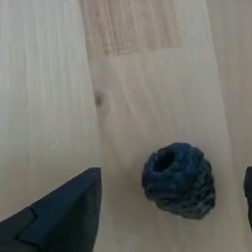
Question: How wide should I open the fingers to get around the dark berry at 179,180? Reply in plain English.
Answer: Approximately 2.4 cm.

